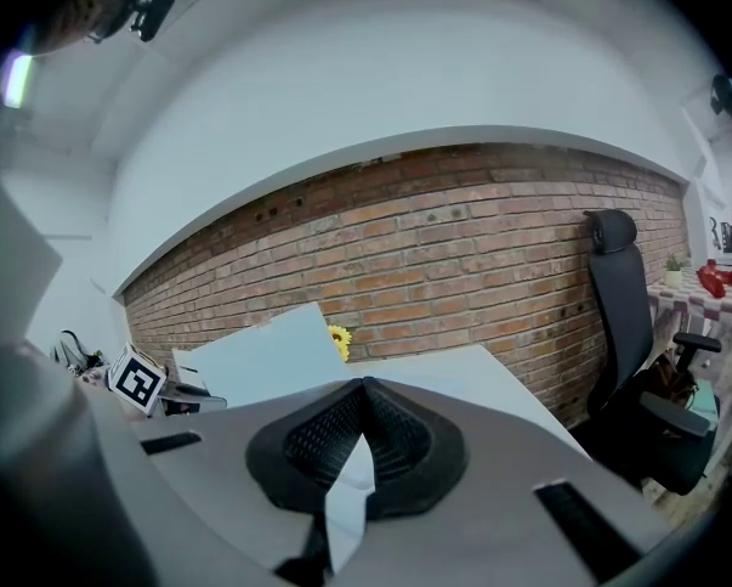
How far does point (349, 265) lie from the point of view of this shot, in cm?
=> About 61.0cm
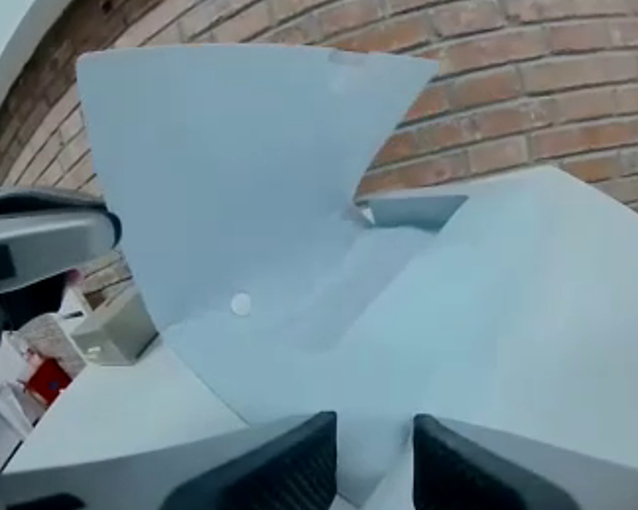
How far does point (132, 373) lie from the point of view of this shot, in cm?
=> About 34.3cm
